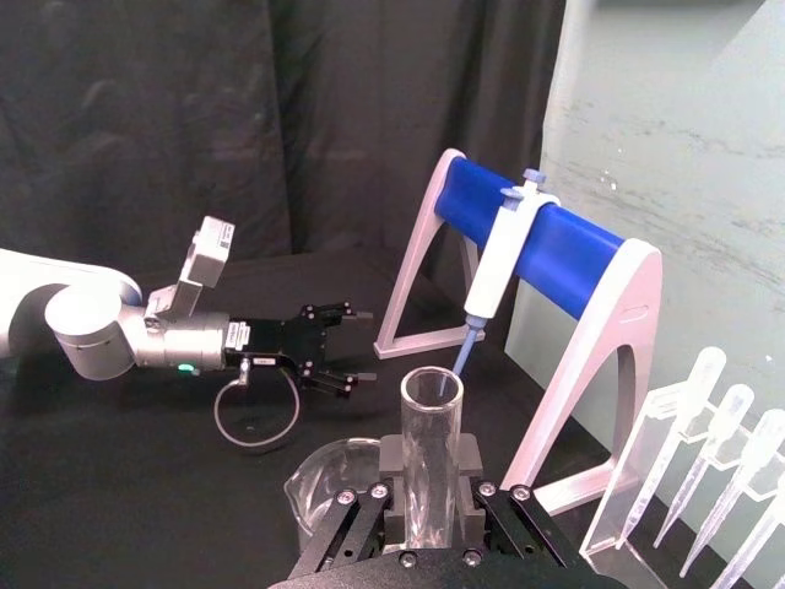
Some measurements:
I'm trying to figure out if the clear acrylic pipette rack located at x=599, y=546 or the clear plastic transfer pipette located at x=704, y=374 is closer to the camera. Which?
clear plastic transfer pipette
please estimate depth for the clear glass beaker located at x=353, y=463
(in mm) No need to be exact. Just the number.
371
